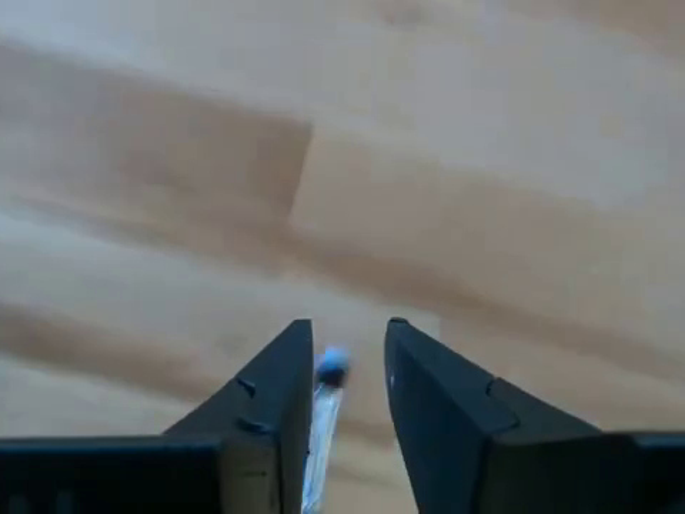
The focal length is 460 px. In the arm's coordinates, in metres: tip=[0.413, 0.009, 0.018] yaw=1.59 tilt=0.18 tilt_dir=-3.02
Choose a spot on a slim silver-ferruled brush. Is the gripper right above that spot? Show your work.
Slim silver-ferruled brush: at (333, 369)
Spot straight below the gripper: (350, 305)
Offset right in the image: about -0.005 m
Offset up in the image: about -0.020 m
Image right, in the arm's axes = (cos(yaw), sin(yaw)) = (cos(1.59), sin(1.59)) = (-0.019, 1.000)
Image up, in the arm's axes = (-sin(yaw), cos(yaw)) = (-1.000, -0.019)
Move = offset right * image right + offset up * image up = -0.005 * (-0.019, 1.000) + (-0.020) * (-1.000, -0.019) = (0.020, -0.005) m
Goal = tip + move = (0.413, 0.009) + (0.020, -0.005) = (0.433, 0.004) m
Length of the move = sqrt(0.020^2 + (-0.005)^2) = 0.021 m
Lined up (within 0.02 m)? 0.021 >= 0.02, so no
